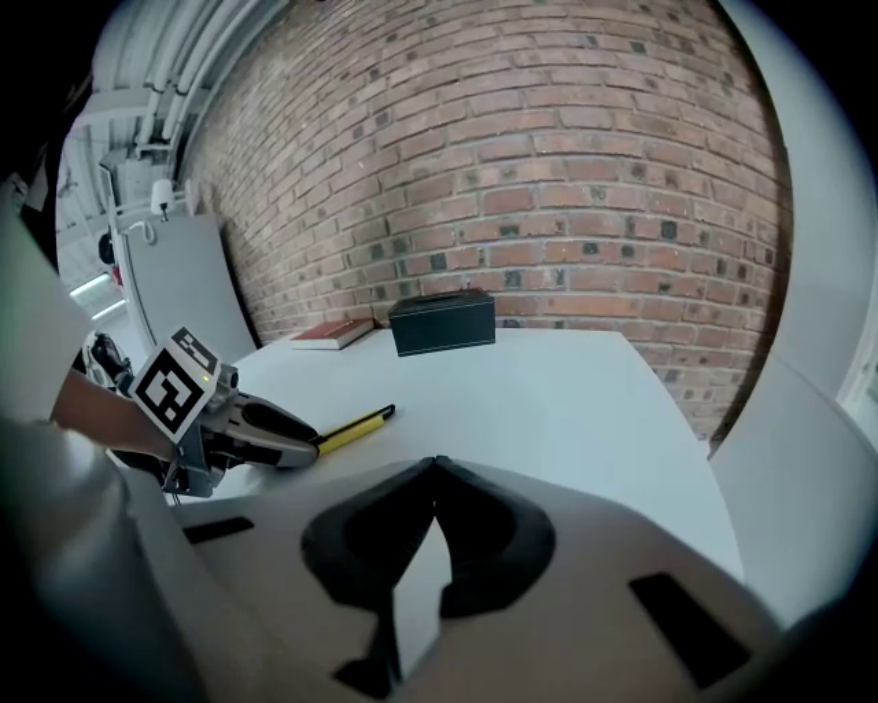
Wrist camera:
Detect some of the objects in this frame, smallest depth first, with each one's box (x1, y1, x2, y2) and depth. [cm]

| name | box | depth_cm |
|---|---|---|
| black box | [388, 288, 495, 357] | 38.0 |
| red book | [291, 319, 375, 350] | 53.1 |

